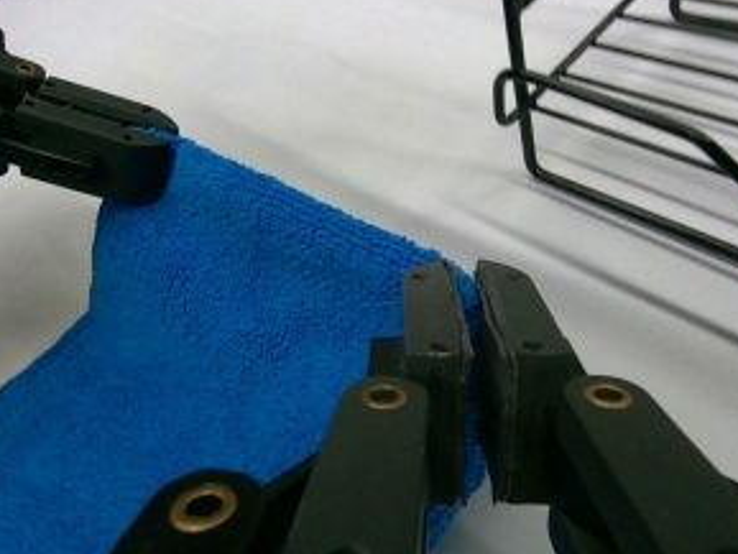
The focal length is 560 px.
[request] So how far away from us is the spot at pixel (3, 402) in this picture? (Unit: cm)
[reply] 18.9 cm
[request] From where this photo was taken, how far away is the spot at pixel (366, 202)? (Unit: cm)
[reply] 21.9 cm
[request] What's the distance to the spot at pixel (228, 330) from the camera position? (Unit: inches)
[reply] 7.0 in
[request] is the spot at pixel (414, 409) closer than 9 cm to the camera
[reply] Yes
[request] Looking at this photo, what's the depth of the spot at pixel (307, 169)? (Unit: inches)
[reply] 9.5 in
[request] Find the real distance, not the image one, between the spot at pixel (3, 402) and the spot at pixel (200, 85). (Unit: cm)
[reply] 19.0 cm
